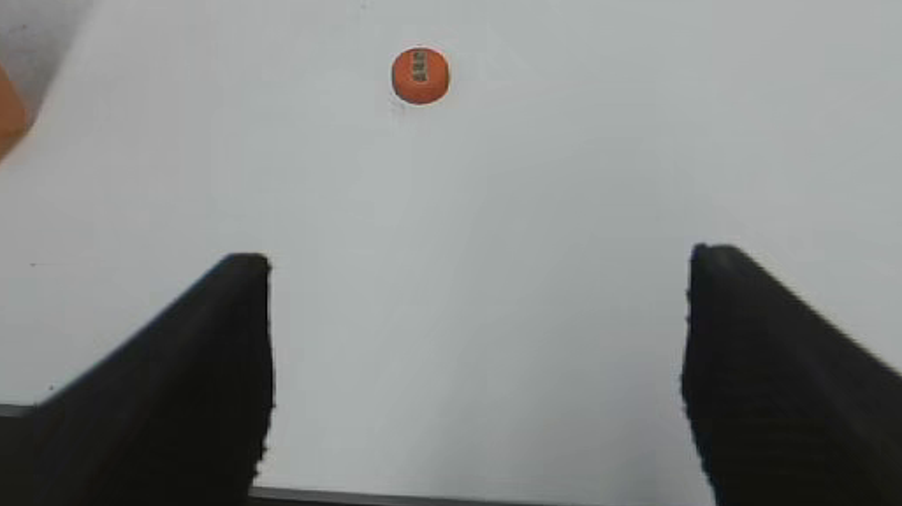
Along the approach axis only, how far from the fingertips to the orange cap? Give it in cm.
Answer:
29.9 cm.
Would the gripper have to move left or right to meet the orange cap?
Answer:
Left.
